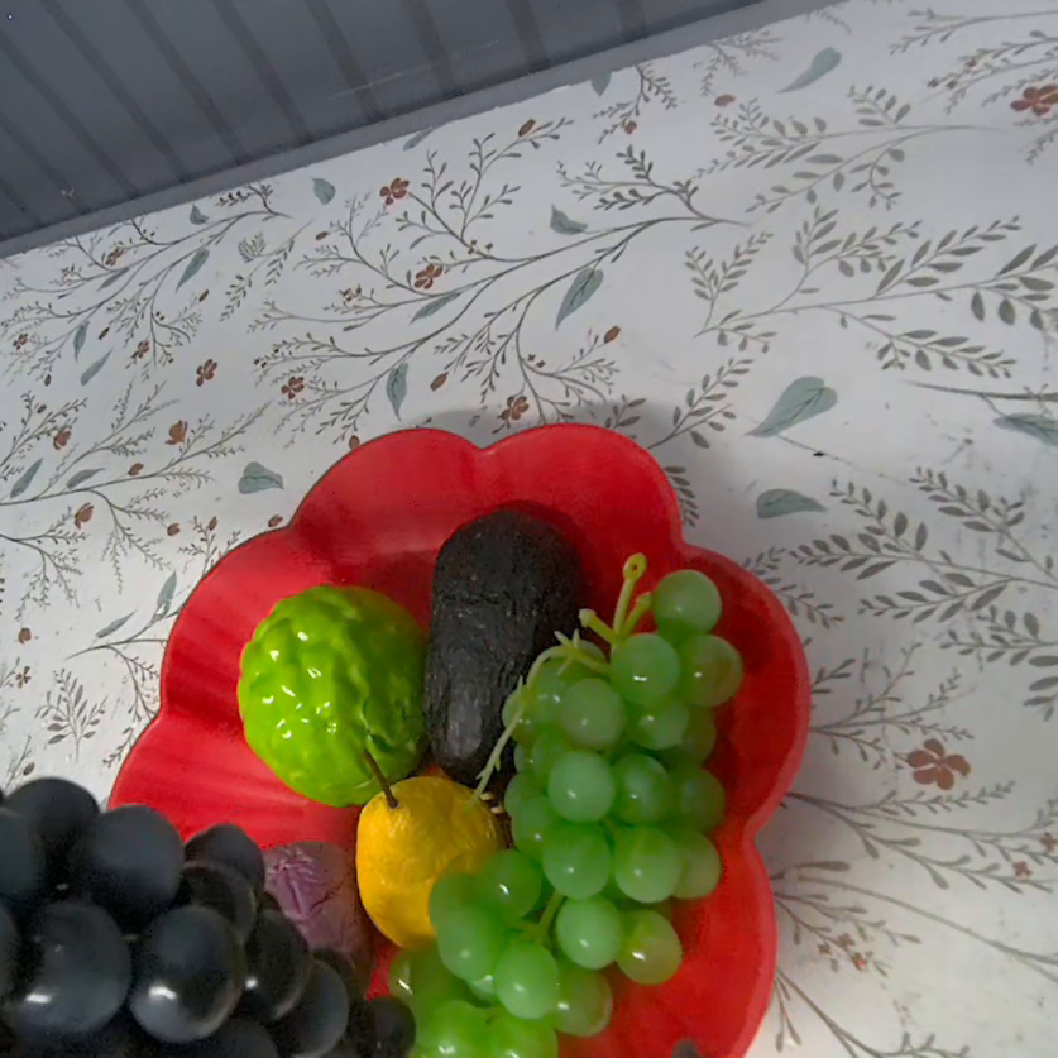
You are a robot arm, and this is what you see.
If the avocado should be pushed away from the green bumpy fruit at (336, 649), do the fingers go on its right or left side in the camera image? Answer: left
In the camera's view, should the gripper head left or right to get from the green bumpy fruit at (336, 649) to the avocado? Answer: right
